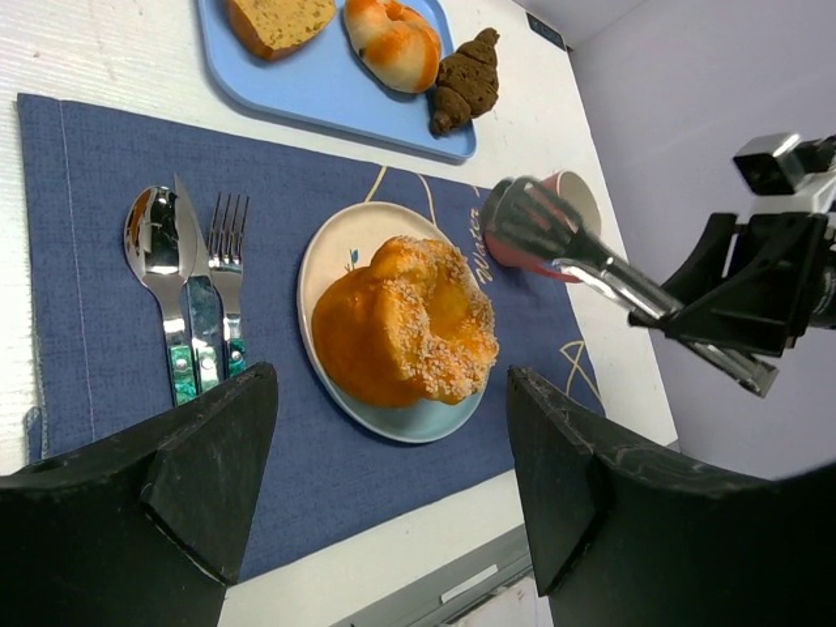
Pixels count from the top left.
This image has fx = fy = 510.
(1) In this image, is the small round orange bun at (401, 327) narrower than 6 centimeters? (yes/no)
Solution: no
(2) depth check: the brown pastry at (465, 94) vs the small round orange bun at (401, 327), which is farther
Solution: the brown pastry
(3) Work out how far the brown pastry at (465, 94) is from the small round orange bun at (401, 327).
Solution: 32.2 centimeters
